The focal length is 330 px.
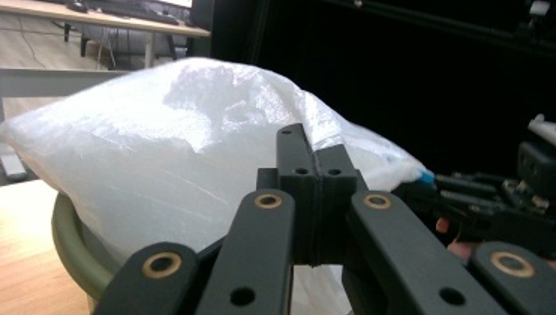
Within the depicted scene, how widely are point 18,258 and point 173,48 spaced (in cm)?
365.2

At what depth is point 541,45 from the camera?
91.6 cm

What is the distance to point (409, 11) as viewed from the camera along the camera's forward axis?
1144 millimetres

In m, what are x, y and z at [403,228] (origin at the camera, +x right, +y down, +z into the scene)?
(0.026, 0.015, 0.067)

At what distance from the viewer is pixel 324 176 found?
8.8 centimetres

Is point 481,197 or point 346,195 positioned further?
point 481,197

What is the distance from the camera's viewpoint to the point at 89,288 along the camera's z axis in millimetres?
144

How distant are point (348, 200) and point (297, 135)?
1.61 inches

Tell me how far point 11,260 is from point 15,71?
1584mm

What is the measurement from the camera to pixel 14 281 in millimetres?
346

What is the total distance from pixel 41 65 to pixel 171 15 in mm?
1727

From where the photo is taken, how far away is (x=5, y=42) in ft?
10.344

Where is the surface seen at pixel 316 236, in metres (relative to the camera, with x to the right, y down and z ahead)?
(0.011, 0.022, 0.090)

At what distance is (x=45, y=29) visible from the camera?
3.977 metres

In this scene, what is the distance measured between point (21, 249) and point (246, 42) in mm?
1506

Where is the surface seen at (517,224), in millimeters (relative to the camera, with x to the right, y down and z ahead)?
(165, 46, 218)

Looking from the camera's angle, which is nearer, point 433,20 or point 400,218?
point 400,218

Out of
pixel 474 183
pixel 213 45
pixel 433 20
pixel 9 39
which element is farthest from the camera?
pixel 9 39

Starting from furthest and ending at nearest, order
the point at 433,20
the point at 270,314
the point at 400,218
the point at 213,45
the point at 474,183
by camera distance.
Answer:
1. the point at 213,45
2. the point at 433,20
3. the point at 474,183
4. the point at 400,218
5. the point at 270,314

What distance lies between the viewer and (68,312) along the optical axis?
32.8 centimetres

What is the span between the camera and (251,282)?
0.054 meters

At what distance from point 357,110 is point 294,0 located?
603 mm

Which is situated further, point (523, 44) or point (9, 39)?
point (9, 39)
